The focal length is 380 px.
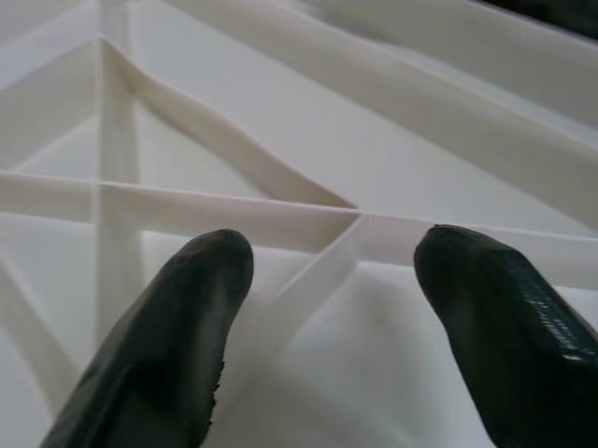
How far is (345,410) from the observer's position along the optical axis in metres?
0.106

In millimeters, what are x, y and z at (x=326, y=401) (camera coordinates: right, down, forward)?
(7, 51, 108)

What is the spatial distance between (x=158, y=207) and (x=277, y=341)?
6.0cm

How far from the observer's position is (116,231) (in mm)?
126

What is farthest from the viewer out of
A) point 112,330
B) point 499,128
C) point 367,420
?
point 499,128

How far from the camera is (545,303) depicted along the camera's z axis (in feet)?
0.202

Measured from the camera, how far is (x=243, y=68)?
19.0 cm

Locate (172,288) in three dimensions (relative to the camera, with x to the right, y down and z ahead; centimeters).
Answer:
(-2.3, 1.2, 6.8)

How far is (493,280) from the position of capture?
0.068 metres

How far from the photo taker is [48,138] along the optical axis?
160mm

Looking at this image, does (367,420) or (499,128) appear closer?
(367,420)

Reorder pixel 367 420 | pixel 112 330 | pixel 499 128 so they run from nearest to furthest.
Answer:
pixel 112 330 < pixel 367 420 < pixel 499 128

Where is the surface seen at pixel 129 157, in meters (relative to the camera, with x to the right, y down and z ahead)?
(-0.070, -0.026, 0.153)

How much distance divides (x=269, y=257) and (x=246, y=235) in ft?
0.036

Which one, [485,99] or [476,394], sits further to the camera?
[485,99]

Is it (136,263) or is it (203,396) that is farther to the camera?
(136,263)

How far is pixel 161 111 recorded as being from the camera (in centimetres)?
16.9

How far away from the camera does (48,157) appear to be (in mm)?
156

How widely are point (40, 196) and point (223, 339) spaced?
0.307ft

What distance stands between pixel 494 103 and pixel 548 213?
49 millimetres

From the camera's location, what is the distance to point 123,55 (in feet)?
0.558

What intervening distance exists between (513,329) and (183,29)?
214mm

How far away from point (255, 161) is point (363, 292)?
6.5 cm
